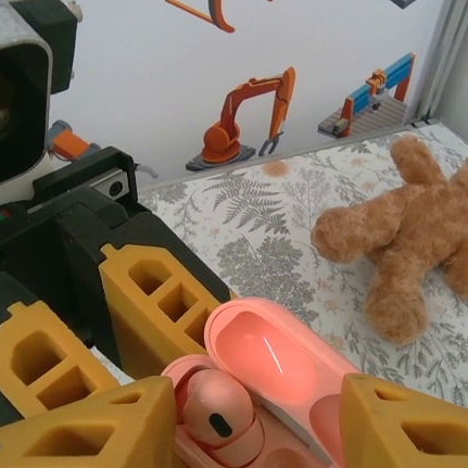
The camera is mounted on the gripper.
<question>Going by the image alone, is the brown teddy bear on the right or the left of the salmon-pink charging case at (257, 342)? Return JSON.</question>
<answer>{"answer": "right"}</answer>
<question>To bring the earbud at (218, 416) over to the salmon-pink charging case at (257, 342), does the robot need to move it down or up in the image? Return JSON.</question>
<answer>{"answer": "up"}</answer>
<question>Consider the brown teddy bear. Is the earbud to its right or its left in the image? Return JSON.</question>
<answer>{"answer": "left"}</answer>
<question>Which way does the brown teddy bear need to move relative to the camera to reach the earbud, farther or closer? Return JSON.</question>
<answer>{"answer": "closer"}</answer>
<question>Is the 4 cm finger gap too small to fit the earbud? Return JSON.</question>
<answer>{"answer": false}</answer>
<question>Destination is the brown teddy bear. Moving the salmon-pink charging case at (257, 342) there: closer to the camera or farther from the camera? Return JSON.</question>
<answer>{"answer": "farther"}</answer>
